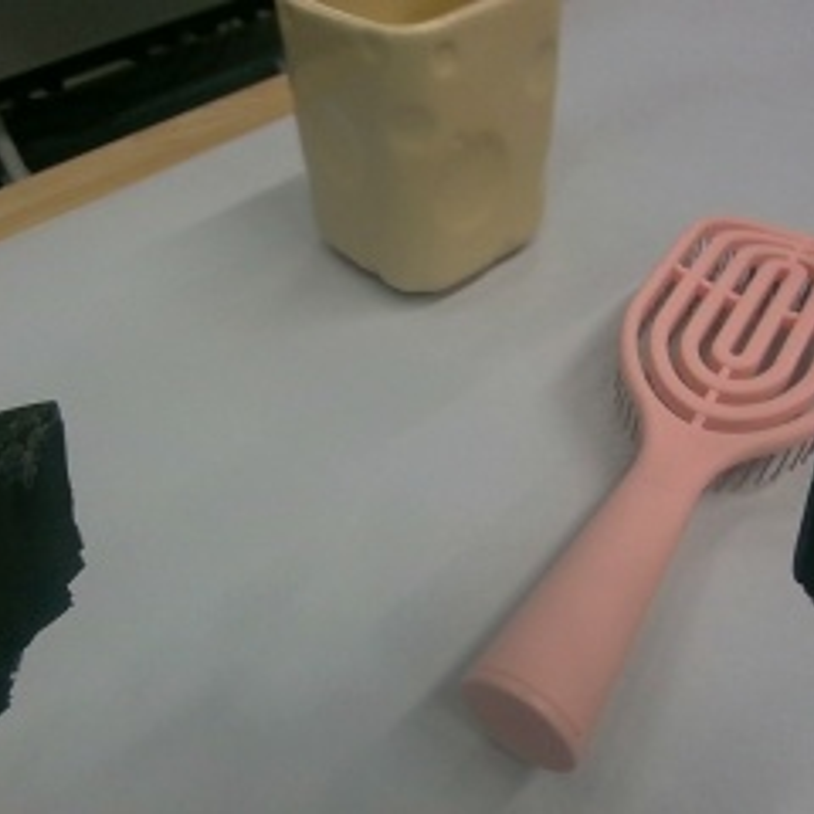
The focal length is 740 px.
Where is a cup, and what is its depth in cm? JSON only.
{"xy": [422, 76], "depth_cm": 23.7}
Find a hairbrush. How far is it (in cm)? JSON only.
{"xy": [764, 310], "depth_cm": 24.7}
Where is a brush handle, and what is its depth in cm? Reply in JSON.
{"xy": [547, 666], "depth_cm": 16.3}
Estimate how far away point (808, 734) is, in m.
0.182
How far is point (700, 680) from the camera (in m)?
0.194
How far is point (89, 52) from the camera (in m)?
1.585
